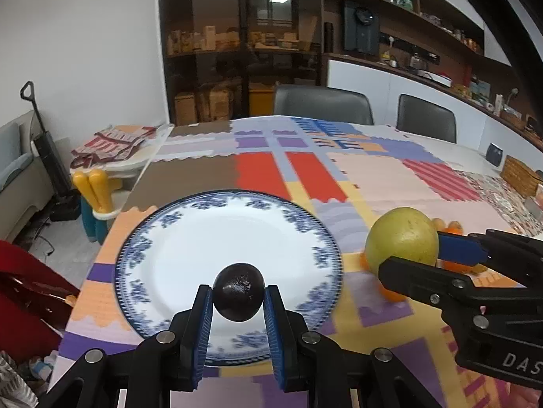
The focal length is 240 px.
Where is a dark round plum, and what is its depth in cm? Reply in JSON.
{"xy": [239, 297], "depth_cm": 11.3}
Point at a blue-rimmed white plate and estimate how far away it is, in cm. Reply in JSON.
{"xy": [170, 255], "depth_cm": 23.9}
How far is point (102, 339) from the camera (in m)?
0.166
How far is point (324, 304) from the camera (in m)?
0.180
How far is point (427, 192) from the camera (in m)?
0.340
